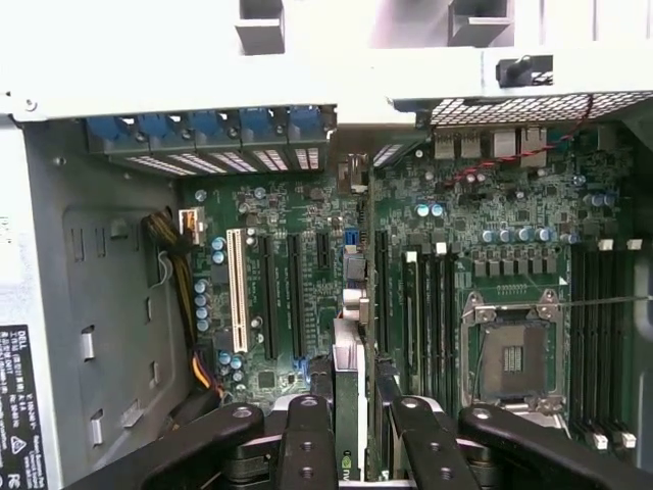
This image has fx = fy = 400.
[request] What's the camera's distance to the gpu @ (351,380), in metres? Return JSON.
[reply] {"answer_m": 0.135}
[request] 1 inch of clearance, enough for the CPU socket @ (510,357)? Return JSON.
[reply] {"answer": false}
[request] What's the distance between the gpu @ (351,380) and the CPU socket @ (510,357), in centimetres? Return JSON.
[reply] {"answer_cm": 20.7}
